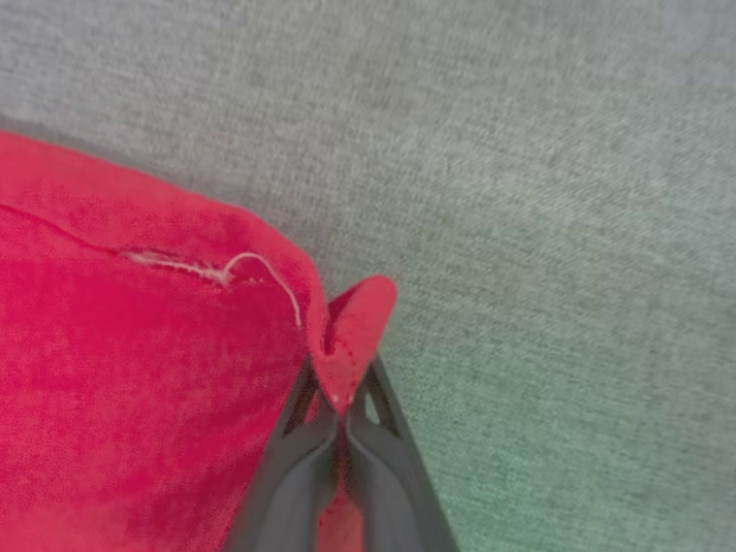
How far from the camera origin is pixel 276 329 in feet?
0.339

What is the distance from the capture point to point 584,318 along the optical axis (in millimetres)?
113

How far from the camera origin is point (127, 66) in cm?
11.1

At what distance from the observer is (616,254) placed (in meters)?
0.114

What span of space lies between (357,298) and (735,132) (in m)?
0.094

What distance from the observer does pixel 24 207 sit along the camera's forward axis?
10.1cm

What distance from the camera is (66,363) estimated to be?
100 millimetres

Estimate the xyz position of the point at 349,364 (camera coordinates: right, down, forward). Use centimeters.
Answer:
(-0.4, 1.6, 9.0)

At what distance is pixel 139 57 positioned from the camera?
0.365ft

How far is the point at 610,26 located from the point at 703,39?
0.072 ft

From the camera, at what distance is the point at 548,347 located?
0.111 m

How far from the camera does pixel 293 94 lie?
11.3 centimetres

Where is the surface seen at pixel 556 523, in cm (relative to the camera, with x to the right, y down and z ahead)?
(4.1, 5.4, 10.9)

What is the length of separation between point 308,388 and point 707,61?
116 millimetres

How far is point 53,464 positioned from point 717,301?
5.77 inches

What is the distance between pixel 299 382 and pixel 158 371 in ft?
0.110

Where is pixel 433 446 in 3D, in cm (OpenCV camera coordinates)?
(1.4, 3.7, 10.8)
